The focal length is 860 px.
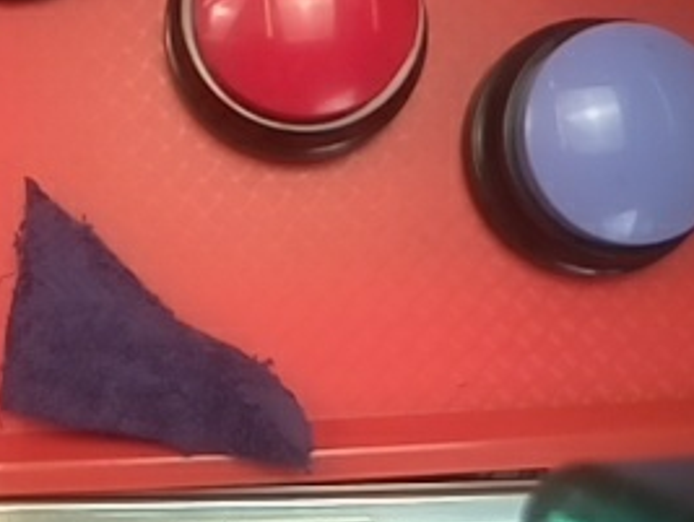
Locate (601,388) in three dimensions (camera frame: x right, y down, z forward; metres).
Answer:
(0.088, 0.044, 0.309)

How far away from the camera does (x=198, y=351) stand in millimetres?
271

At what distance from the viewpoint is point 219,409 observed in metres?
0.267

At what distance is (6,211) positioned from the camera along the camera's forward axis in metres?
0.276

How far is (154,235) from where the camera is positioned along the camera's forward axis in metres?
0.284

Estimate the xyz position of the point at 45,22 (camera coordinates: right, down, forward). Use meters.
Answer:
(-0.101, -0.082, 0.283)

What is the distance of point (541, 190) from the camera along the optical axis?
0.917 ft

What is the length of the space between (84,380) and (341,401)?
86mm

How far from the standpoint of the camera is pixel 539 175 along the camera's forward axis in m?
0.279

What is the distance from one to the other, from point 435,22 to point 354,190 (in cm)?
6.6

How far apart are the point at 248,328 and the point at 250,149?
0.060 m

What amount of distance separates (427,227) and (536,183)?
0.132 ft

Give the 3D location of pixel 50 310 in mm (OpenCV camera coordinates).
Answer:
(-93, 15, 263)

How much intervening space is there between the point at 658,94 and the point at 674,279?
0.069 metres

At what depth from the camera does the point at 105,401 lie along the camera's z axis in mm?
264

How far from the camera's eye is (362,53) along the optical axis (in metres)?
0.269

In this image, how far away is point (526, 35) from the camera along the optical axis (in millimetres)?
315
